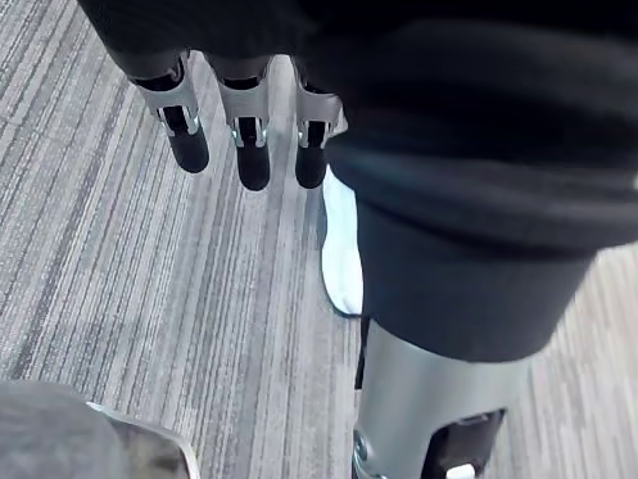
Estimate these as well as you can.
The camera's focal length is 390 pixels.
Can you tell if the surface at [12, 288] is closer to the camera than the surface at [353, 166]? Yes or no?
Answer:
no
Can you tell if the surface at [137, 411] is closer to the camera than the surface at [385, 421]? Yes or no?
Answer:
no
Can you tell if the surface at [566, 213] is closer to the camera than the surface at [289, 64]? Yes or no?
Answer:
yes
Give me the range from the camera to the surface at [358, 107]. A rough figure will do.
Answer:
3 inches
